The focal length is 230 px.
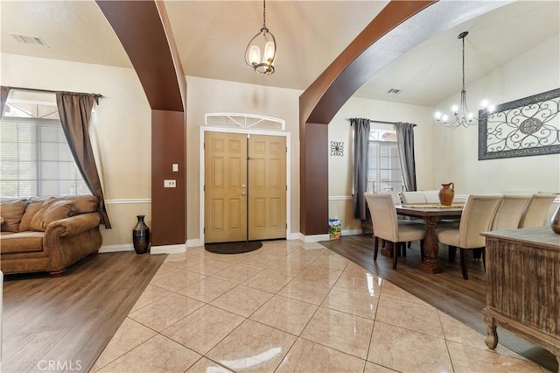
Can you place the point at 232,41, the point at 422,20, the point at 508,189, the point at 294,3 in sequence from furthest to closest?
the point at 508,189
the point at 232,41
the point at 294,3
the point at 422,20

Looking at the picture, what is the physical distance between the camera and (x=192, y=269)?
292 centimetres

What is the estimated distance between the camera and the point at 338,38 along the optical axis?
310cm

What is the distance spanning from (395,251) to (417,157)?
347cm

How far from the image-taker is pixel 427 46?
360 centimetres

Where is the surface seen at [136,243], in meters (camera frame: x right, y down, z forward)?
(-2.21, 0.88, 3.50)

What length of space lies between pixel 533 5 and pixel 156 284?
5919mm

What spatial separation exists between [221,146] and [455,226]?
3.83 meters

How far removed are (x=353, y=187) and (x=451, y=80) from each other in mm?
2920

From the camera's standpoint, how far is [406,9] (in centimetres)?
207

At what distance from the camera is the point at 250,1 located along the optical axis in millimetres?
2537

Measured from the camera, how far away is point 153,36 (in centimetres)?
213

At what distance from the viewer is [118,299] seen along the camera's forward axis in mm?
2160

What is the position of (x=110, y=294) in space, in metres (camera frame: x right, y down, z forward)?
(-1.69, 1.08, 2.26)

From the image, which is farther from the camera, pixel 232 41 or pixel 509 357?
pixel 232 41

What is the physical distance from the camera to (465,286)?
7.86 ft

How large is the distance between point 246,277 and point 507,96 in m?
5.47

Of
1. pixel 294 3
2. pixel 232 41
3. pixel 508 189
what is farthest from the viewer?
pixel 508 189

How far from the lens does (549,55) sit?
11.8ft

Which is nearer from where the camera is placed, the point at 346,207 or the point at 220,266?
the point at 220,266

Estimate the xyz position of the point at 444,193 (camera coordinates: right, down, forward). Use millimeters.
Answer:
(2373, 108, 3281)

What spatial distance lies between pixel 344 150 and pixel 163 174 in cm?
351
